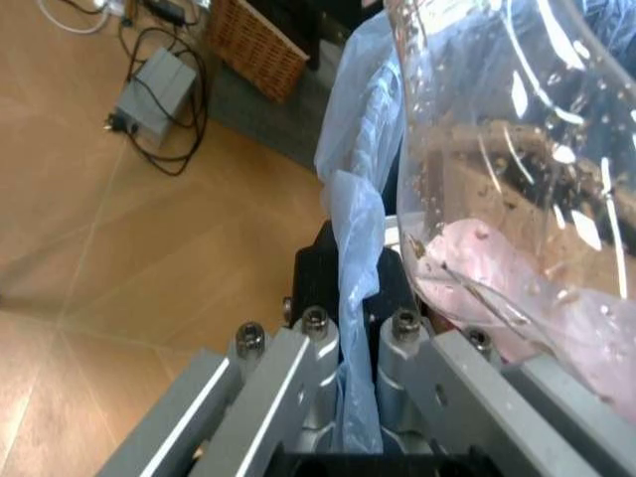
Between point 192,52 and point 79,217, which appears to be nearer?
point 79,217

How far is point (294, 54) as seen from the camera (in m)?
0.990

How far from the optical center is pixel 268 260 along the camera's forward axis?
998mm

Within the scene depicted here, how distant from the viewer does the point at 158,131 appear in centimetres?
93.7

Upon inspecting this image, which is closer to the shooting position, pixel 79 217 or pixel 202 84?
pixel 79 217

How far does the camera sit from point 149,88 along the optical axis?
0.949 meters

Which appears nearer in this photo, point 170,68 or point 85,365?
point 85,365

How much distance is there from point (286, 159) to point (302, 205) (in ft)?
0.490

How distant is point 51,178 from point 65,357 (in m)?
0.343

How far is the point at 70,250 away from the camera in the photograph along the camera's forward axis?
2.468ft

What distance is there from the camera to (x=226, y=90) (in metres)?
1.078

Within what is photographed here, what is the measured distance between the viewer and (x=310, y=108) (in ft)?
3.838

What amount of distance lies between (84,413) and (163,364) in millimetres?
160

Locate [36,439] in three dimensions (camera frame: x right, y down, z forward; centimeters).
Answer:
(-53.3, 28.0, 61.3)

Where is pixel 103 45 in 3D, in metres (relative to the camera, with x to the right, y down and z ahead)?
(-0.661, -0.464, 0.995)

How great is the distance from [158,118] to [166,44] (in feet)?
0.993

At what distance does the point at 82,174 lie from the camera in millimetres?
828
